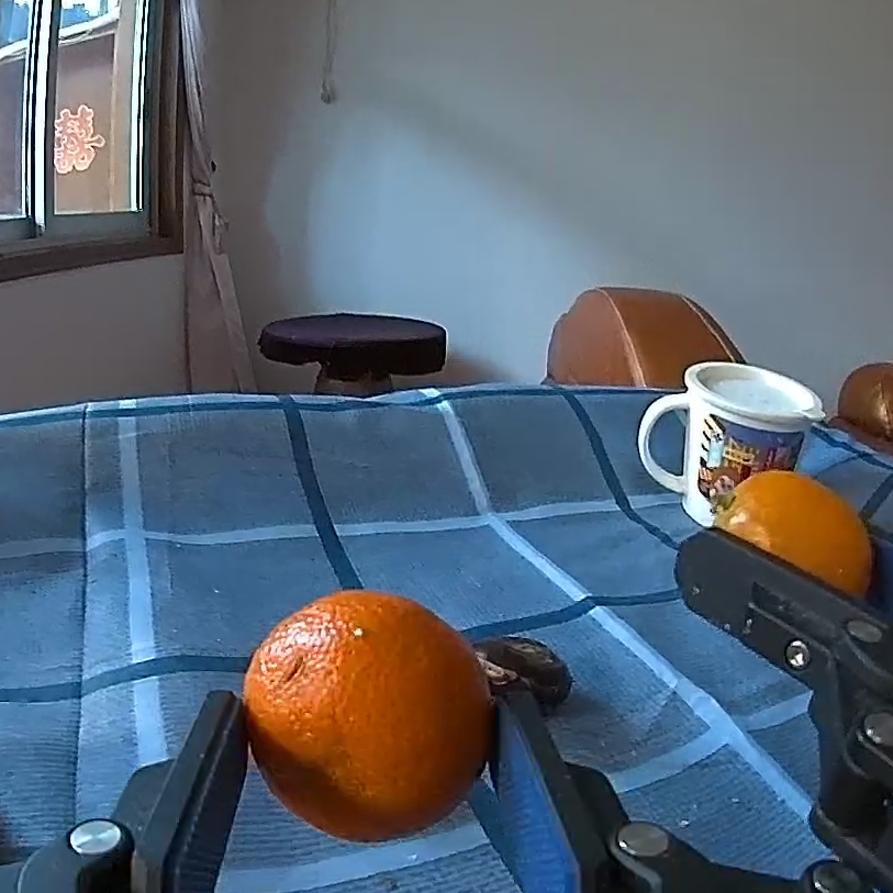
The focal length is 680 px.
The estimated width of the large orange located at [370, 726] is forty-two millimetres.
